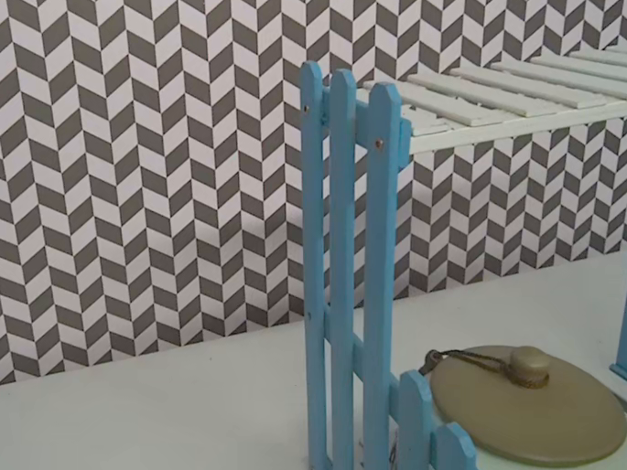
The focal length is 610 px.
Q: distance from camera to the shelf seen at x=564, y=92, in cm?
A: 37.9 cm
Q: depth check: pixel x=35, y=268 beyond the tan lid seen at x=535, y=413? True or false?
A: true
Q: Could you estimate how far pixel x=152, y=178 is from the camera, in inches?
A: 23.3 in
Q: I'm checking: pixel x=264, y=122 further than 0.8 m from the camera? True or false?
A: false
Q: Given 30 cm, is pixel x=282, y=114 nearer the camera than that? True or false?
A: false
